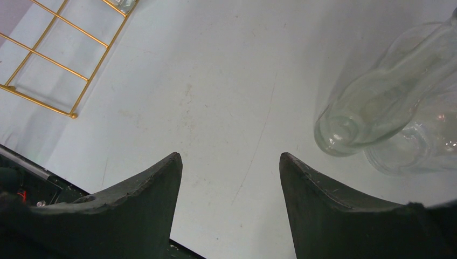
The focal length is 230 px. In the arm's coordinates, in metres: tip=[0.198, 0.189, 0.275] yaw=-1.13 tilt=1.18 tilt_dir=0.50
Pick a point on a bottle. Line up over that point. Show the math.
Bottle: pixel (368, 113)
Going straight down, the gripper lands at: (254, 184)
Gap right in the picture ≈ 0.138 m
Gap up in the picture ≈ 0.062 m
Picture right, in the arm's axes = (cos(yaw), sin(yaw)) = (cos(-1.13), sin(-1.13)) = (0.427, -0.904)
Picture up, in the arm's axes = (-sin(yaw), cos(yaw)) = (0.904, 0.427)
Move = gap right · picture right + gap up · picture up = 0.138 · (0.427, -0.904) + 0.062 · (0.904, 0.427) = (0.115, -0.098) m
Goal = tip + move = (0.198, 0.189) + (0.115, -0.098) = (0.313, 0.091) m
Length of the move = √(0.115² + (-0.098)²) = 0.151 m
Lined up to begin with (within 0.02 m)? 0.151 ≥ 0.02, so no
